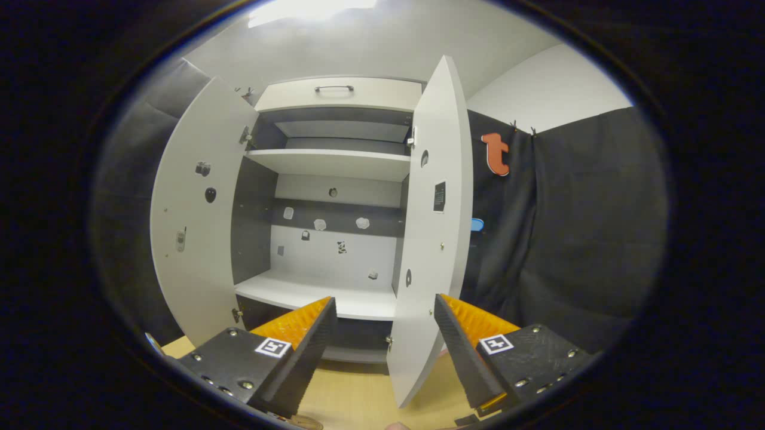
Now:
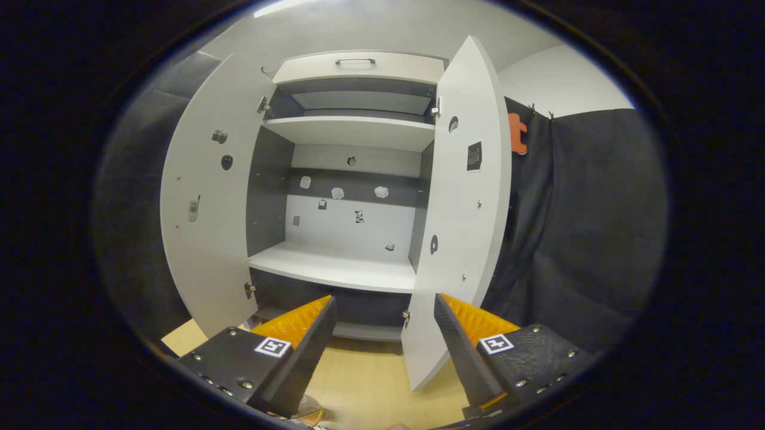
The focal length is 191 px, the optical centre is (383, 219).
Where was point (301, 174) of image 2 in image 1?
[284, 205]
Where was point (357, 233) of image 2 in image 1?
[339, 263]
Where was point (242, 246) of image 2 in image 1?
[229, 274]
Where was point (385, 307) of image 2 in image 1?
[368, 333]
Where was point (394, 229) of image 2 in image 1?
[376, 258]
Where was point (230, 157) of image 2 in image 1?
[213, 190]
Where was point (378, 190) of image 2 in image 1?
[359, 221]
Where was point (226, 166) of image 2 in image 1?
[209, 198]
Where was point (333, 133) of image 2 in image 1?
[313, 165]
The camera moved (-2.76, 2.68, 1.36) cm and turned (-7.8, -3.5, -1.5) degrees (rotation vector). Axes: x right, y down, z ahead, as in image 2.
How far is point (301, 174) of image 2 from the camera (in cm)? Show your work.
Match in image 1: (284, 205)
Lens distortion: too large to triangulate
Depth ≈ 67.7 cm
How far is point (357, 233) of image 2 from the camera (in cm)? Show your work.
Match in image 1: (339, 263)
Lens distortion: small
With the camera's turn undone = (339, 263) rotated by (7.8, 3.5, 1.5) degrees = (351, 235)
Disparity in x = 351 - 357 = -6 px, too small to triangulate
Depth ≈ 72.1 cm
